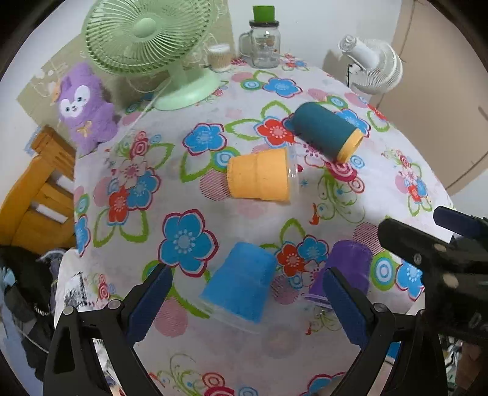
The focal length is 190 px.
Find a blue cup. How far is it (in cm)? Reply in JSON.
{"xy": [241, 288], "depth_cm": 15.9}
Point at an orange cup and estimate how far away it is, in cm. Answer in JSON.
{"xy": [259, 178], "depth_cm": 20.3}
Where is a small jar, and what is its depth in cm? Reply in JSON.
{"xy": [218, 56], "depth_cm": 35.1}
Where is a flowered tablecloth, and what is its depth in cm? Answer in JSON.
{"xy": [189, 195], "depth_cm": 26.5}
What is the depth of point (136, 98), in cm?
38.5
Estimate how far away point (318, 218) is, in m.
0.239
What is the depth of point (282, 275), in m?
0.217
